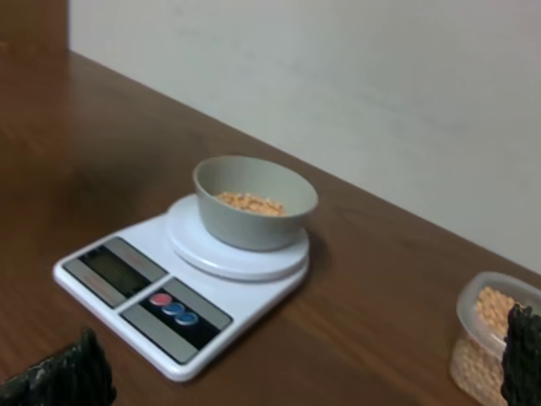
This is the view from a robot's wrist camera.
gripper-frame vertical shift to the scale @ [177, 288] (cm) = down by 11.7
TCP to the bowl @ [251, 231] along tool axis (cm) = 23.9
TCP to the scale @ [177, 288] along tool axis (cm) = 20.3
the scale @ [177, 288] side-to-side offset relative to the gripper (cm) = left by 9.8
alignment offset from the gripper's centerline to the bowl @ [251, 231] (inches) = left by 1.5 and down by 3.2
